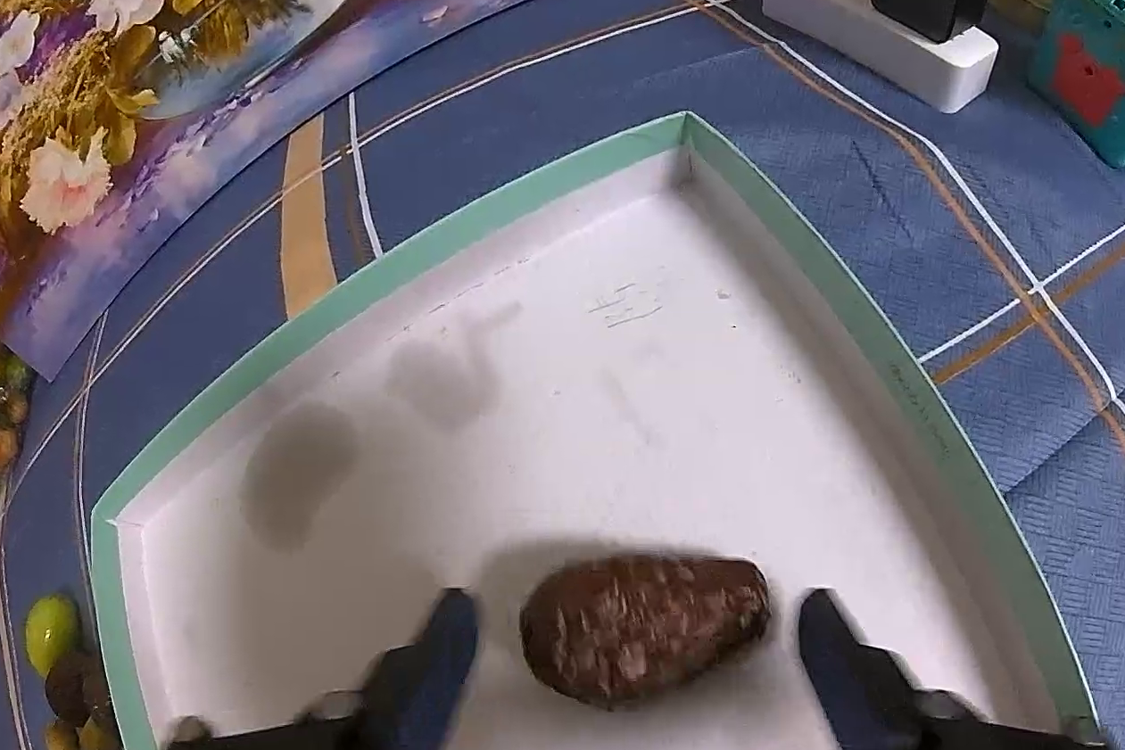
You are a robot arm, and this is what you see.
In the image, is the wrinkled dark brown avocado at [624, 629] up or down from the tray at [624, 351]? down
If someone dragged the tray at [624, 351] to the wrinkled dark brown avocado, would that drag bring the object closer to the camera or farther from it? closer
